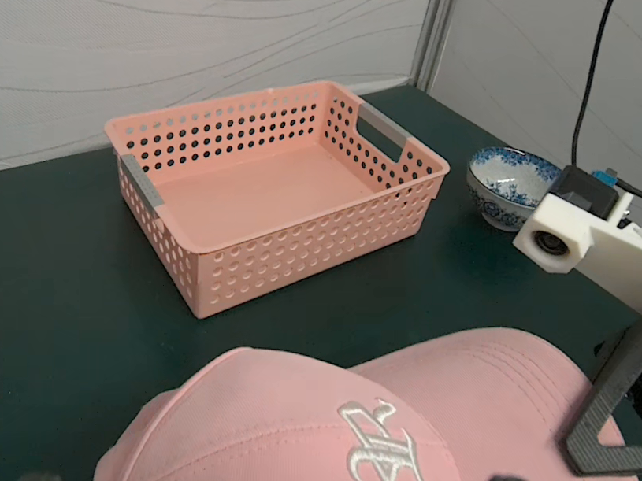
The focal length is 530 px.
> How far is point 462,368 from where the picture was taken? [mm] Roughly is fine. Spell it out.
Two hundred fifty-five millimetres.
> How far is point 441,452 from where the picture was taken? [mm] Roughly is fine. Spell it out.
Two hundred one millimetres.
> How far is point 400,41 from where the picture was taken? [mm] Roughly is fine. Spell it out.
Eight hundred seventy-one millimetres.
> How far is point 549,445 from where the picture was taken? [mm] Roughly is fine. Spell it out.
Two hundred thirty-four millimetres.
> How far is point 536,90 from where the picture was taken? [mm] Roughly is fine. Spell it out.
Seven hundred ninety-seven millimetres.
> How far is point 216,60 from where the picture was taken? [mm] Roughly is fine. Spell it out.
Six hundred seventy-three millimetres.
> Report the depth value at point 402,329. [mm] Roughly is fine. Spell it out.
Four hundred eighty-seven millimetres.
